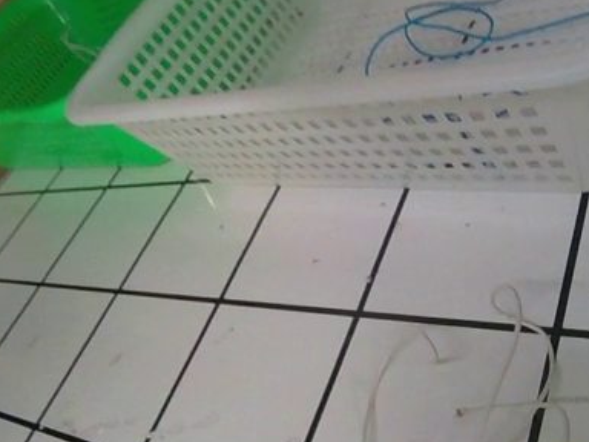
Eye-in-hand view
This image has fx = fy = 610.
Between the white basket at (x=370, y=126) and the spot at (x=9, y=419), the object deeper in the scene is the spot at (x=9, y=419).
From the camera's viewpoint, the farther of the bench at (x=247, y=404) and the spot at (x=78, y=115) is the spot at (x=78, y=115).
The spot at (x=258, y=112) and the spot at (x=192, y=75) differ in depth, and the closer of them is the spot at (x=258, y=112).
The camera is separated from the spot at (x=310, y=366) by 29.9 centimeters.
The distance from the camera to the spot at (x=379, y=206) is 34.8 centimeters.
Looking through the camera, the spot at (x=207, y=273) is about 39.0 centimeters away.
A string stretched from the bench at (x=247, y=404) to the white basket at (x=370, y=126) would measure 15.0 centimeters.
